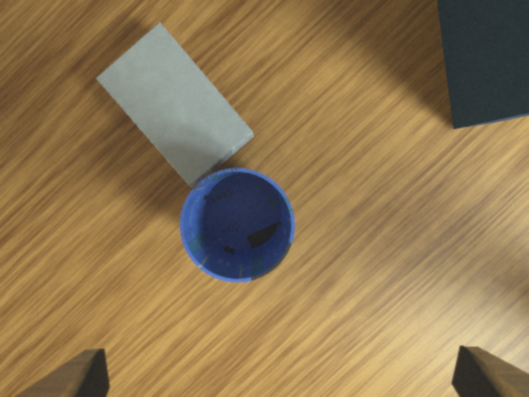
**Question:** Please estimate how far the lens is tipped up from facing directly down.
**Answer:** 4°

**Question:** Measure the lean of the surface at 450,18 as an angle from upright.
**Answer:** 0°

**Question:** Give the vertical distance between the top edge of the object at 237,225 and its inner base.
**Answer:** 7 centimetres

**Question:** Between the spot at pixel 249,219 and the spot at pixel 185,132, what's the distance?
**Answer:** 7 centimetres

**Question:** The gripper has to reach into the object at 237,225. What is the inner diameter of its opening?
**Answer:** 5 centimetres

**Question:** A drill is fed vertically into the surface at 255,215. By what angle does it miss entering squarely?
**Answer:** 0°

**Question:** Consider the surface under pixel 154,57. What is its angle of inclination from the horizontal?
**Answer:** 0°

